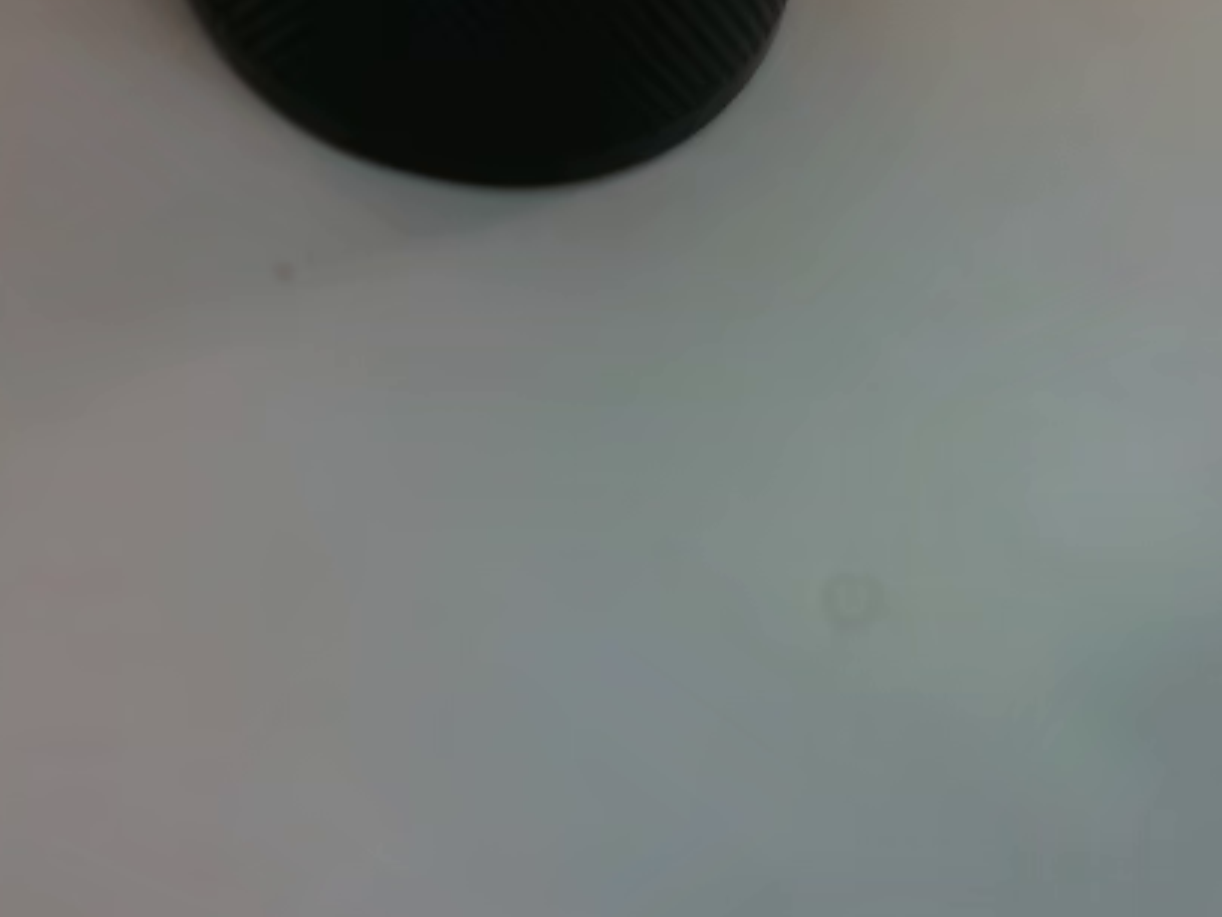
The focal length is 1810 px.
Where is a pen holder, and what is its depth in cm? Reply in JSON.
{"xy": [497, 4], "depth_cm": 19.1}
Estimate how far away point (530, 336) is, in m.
0.217
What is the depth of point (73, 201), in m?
0.211
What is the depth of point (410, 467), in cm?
20.9
